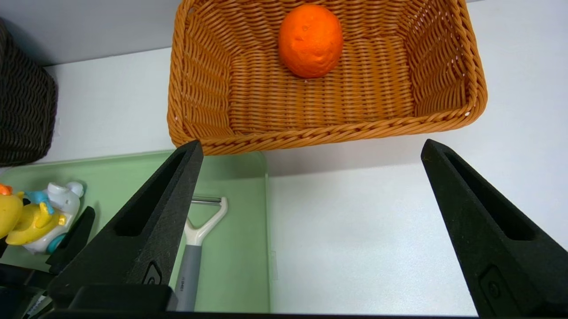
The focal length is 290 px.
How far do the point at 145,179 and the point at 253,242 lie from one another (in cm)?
16.4

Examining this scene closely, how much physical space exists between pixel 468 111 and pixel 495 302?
214 millimetres

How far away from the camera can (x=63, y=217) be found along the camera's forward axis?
1.121ft

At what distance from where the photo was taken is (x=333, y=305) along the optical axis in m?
0.298

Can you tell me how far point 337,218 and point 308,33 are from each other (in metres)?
0.200

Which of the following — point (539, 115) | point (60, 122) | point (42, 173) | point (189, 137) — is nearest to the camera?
point (189, 137)

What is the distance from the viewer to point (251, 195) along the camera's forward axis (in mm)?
342

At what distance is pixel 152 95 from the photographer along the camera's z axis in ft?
1.355

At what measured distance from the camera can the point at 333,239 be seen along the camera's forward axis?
1.040 ft

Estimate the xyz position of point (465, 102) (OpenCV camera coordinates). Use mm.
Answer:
(158, -52, 252)

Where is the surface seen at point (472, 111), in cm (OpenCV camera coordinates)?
(15.8, -4.2, 24.3)

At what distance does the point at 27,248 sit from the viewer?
0.332 meters

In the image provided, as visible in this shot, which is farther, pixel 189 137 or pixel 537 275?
pixel 189 137

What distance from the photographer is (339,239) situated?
316 mm

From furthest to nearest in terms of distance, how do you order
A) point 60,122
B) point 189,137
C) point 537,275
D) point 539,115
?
point 60,122 > point 539,115 > point 189,137 > point 537,275

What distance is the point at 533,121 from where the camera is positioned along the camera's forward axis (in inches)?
12.67

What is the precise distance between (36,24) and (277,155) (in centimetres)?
36.2

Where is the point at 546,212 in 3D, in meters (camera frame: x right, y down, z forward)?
(0.267, 0.052, 0.293)

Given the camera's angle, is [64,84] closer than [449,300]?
No

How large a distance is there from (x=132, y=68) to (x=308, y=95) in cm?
27.8

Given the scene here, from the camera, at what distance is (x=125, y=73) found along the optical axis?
0.432 meters

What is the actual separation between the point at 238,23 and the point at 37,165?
1.091 ft

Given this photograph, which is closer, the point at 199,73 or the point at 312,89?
the point at 199,73
